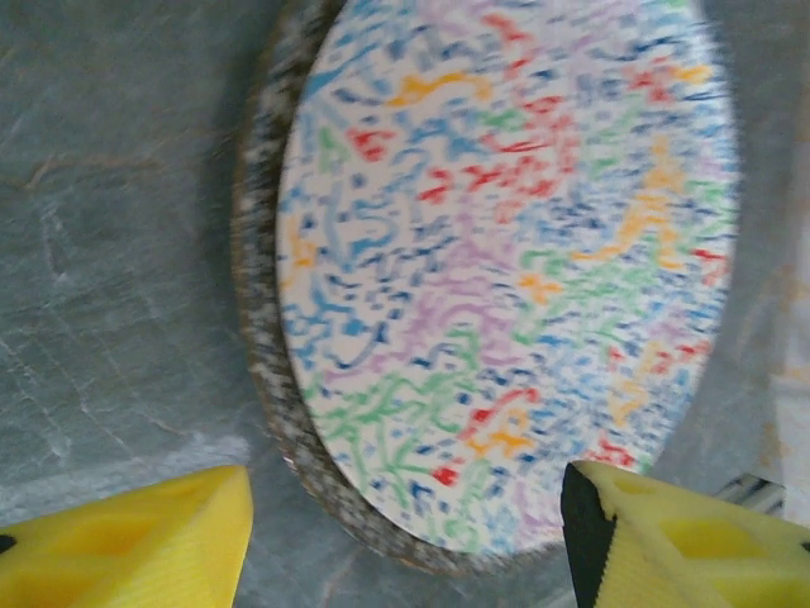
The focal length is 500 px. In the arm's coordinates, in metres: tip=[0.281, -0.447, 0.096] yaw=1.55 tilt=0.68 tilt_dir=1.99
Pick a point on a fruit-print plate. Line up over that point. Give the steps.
Fruit-print plate: pixel (485, 240)
Going straight down, the gripper lands at: (284, 400)
Gap right in the image ≈ 0.082 m
Gap up in the image ≈ 0.041 m
Image right, in the arm's axes = (cos(yaw), sin(yaw)) = (cos(1.55), sin(1.55)) = (0.021, 1.000)
Image up, in the arm's axes = (-sin(yaw), cos(yaw)) = (-1.000, 0.021)
Move = gap right × image right + gap up × image up = 0.082 × (0.021, 1.000) + 0.041 × (-1.000, 0.021) = (-0.039, 0.083) m
Target = tip + move = (0.281, -0.447) + (-0.039, 0.083) = (0.242, -0.364) m
Distance to move = √((-0.039)² + 0.083²) = 0.092 m
Lined up to begin with (within 0.02 m)? 0.092 ≥ 0.02, so no
